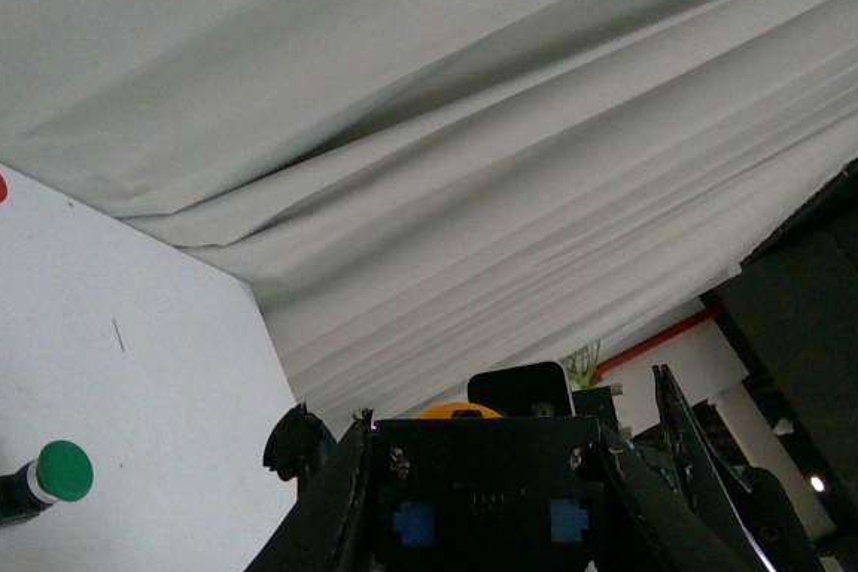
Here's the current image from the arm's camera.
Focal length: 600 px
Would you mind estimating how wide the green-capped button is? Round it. 3 centimeters.
